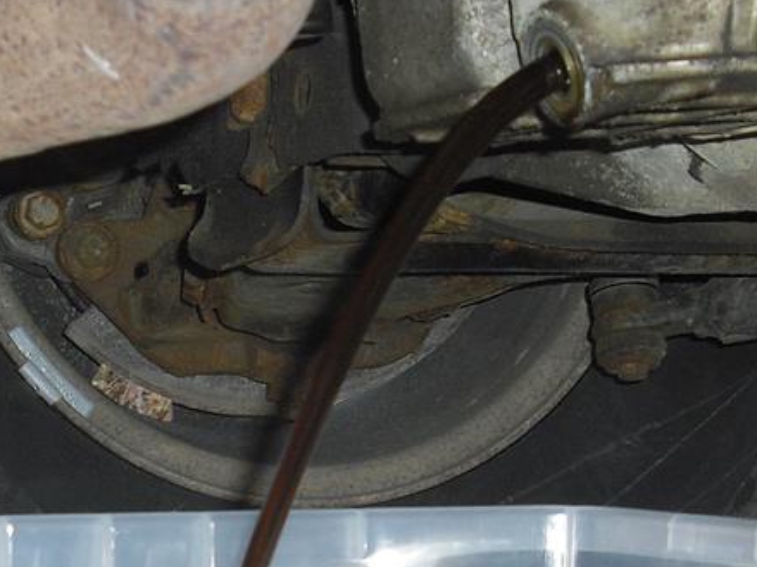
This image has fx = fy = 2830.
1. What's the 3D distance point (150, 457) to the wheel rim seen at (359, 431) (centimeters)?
13.1cm
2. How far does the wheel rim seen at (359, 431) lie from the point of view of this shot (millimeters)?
1492mm
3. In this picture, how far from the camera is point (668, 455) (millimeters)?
1537mm
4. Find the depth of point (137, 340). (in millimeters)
1406mm
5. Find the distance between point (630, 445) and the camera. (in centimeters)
152.9cm
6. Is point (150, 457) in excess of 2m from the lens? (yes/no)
no
